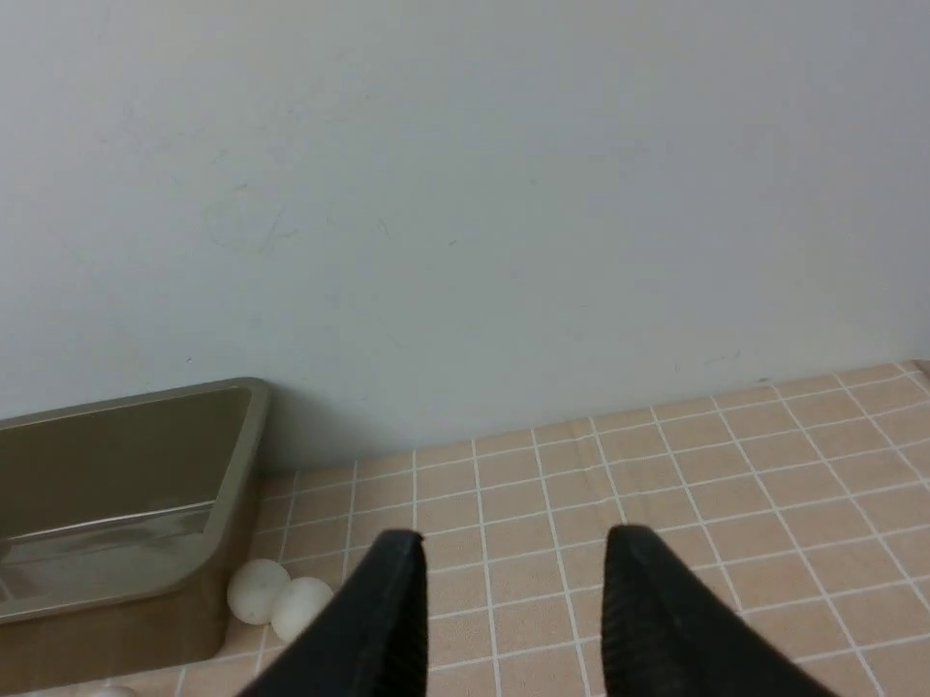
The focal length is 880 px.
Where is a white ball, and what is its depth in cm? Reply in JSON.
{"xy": [259, 579], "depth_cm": 53.8}
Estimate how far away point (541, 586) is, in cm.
53.8
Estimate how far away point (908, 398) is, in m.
0.634
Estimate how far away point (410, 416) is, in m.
0.686
